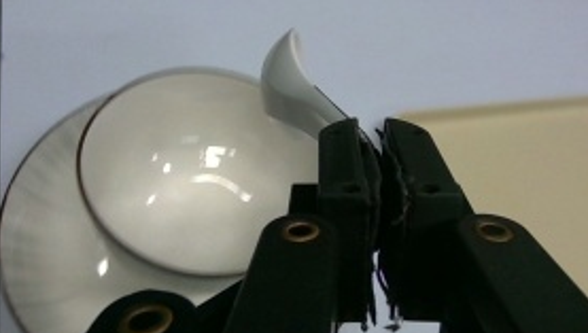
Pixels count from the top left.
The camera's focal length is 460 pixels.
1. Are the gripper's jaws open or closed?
They look nearly closed, with only a narrow gap between them.
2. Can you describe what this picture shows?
A dark robotic gripper reaches in from the bottom of the view over a pale surface. On the left are round white dishes with dark rims, one overlapping the other, and a white spoon-like utensil is by the gripper's fingertips. A flat cream-coloured object is on the right.
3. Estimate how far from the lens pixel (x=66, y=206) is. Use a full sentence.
The camera sees pixel (x=66, y=206) at a depth of 24.8 cm.
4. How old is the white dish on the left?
Can't tell from the photo.
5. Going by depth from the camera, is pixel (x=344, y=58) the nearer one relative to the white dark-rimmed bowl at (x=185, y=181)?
nope
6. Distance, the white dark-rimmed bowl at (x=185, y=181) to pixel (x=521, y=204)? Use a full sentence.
The white dark-rimmed bowl at (x=185, y=181) and pixel (x=521, y=204) sit about 25.1 cm from each other.
